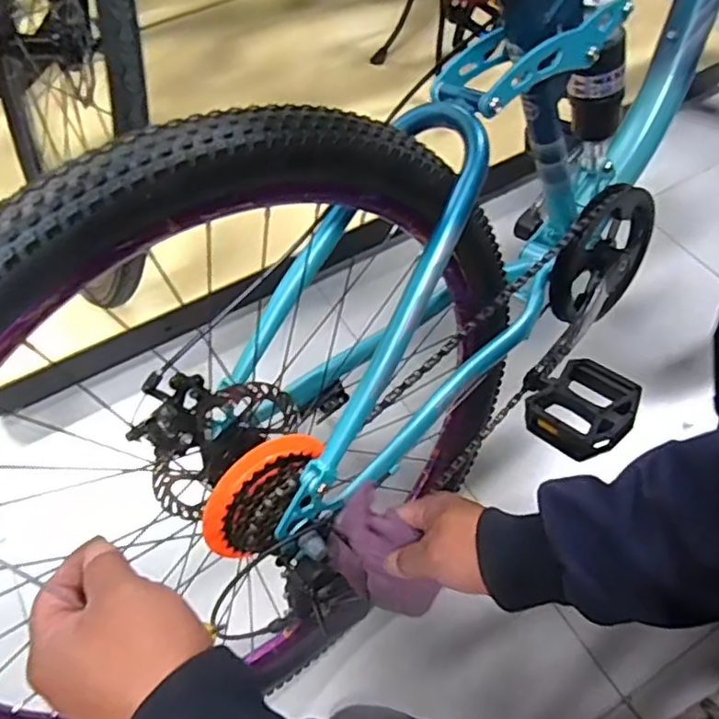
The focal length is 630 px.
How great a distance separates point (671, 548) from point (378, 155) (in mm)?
329

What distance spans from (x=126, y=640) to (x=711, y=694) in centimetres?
72.5

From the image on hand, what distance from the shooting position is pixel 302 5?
138.2cm

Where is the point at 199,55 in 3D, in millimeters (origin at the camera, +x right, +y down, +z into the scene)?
(-329, -624, 1298)

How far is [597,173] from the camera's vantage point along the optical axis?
70.6cm

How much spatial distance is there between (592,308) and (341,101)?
2.806 ft

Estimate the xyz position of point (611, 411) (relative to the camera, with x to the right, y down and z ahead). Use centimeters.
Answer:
(24.4, 5.0, 61.2)

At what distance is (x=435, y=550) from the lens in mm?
483

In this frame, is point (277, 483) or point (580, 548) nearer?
point (580, 548)

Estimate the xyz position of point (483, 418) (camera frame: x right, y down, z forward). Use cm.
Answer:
(14.5, 7.0, 74.3)

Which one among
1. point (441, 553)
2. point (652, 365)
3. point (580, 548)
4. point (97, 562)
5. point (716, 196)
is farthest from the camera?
point (716, 196)

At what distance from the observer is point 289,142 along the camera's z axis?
16.04 inches

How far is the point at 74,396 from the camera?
1.014 meters

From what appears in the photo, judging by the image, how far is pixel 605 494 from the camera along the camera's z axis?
431mm

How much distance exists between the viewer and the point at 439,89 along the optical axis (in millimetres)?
541

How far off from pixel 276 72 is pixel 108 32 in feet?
2.845

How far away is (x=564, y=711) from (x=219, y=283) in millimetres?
782

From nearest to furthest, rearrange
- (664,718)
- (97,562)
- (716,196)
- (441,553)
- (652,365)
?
(97,562)
(441,553)
(664,718)
(652,365)
(716,196)

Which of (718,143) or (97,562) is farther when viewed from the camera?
(718,143)

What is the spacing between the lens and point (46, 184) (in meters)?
0.343

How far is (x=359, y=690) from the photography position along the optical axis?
76.9cm

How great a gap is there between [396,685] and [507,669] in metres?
0.141

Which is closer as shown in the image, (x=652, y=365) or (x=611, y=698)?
(x=611, y=698)
